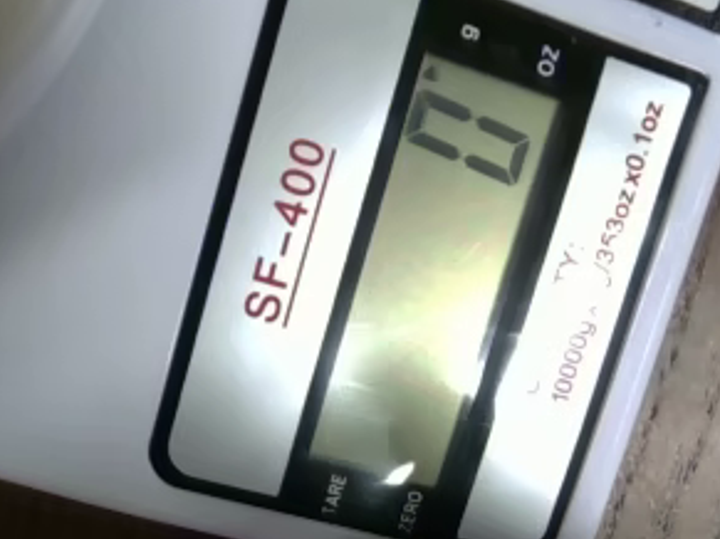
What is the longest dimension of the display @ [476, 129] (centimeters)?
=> 5.2
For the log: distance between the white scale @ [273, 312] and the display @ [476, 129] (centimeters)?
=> 3.4
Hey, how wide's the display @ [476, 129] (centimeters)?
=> 1.8
